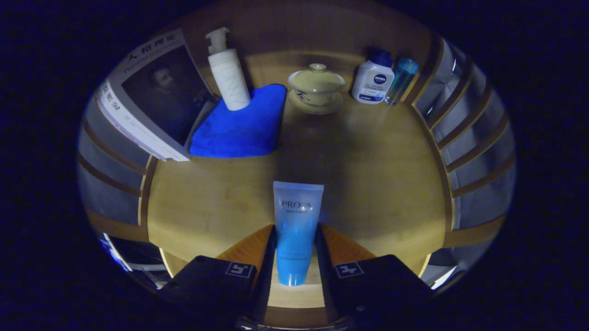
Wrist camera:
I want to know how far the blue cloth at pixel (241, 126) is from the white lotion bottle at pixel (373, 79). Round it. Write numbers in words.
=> Twenty-three centimetres.
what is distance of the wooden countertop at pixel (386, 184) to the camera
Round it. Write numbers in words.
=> Eighteen centimetres.
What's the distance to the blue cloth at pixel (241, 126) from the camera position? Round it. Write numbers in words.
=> Twenty centimetres.
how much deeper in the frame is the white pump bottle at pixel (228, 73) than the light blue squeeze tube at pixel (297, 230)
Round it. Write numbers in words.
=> Three centimetres.
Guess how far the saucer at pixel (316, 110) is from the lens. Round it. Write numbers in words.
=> Twenty-one centimetres.
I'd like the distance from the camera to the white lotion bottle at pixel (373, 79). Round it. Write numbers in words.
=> Seventeen centimetres.
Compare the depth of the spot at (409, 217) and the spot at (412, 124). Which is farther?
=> The spot at (412, 124).
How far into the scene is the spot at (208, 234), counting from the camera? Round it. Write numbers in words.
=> Fifteen centimetres.
